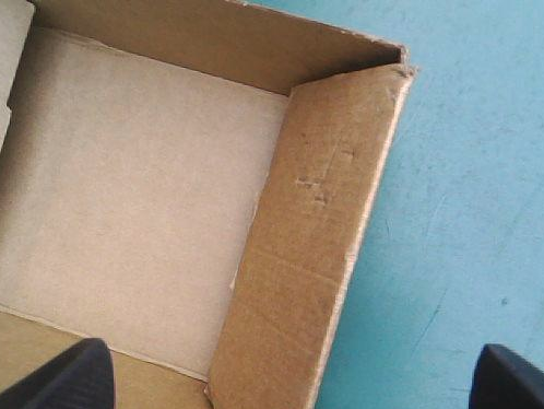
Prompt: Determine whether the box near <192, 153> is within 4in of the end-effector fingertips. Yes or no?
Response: No

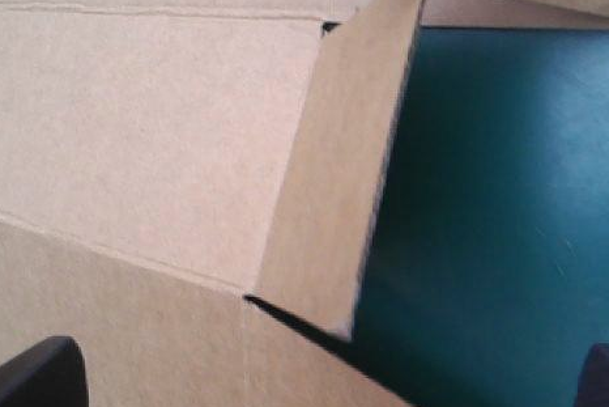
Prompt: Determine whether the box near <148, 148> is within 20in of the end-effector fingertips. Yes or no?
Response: Yes

